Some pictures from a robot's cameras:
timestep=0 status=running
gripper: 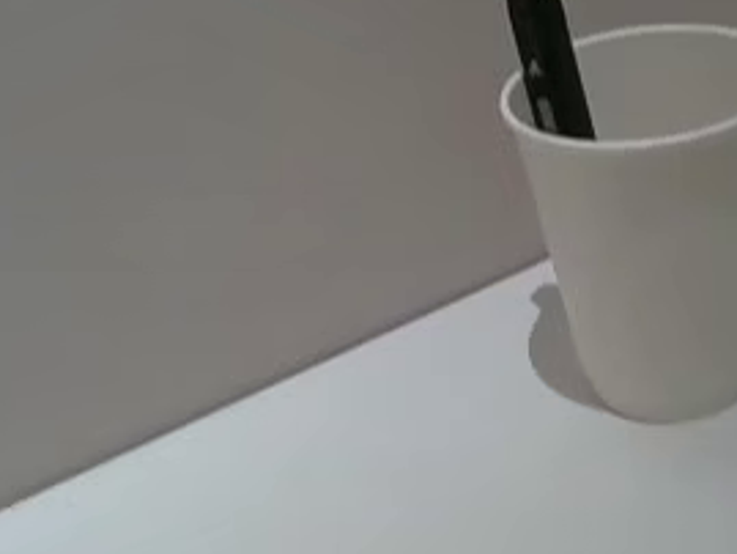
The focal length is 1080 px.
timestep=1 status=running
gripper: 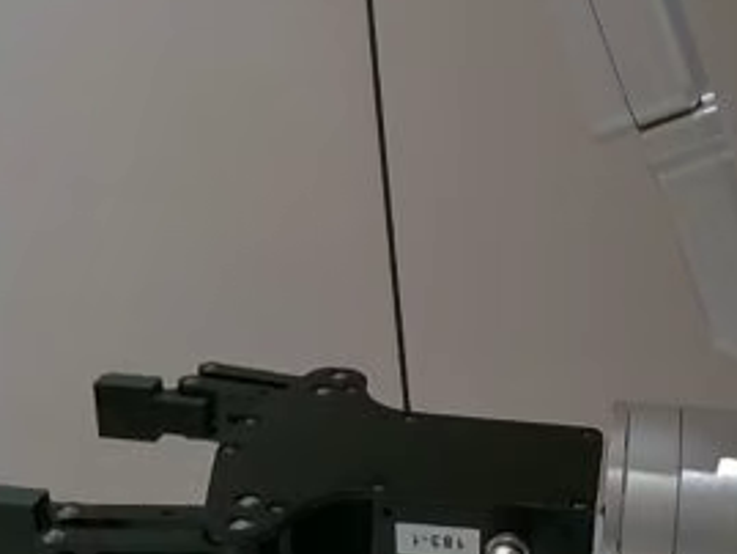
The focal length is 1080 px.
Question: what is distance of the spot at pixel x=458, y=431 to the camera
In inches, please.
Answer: 11.2 inches

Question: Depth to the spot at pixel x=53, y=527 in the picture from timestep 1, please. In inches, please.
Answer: 10.5 inches

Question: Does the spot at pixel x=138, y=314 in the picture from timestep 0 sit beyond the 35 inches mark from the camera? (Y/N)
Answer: N

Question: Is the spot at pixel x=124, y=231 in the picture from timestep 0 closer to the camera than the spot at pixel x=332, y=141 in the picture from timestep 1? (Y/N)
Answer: Y

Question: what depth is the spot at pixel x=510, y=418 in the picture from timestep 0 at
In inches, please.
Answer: 15.2 inches

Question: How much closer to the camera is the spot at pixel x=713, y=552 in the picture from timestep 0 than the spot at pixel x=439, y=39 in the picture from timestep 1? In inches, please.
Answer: 8.9 inches

